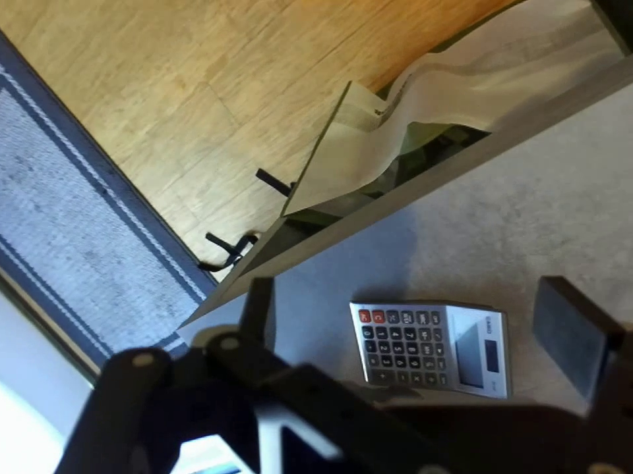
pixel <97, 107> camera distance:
143.7 centimetres.
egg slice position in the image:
Not in this picture.
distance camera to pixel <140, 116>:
141.3 centimetres.
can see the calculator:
YES.
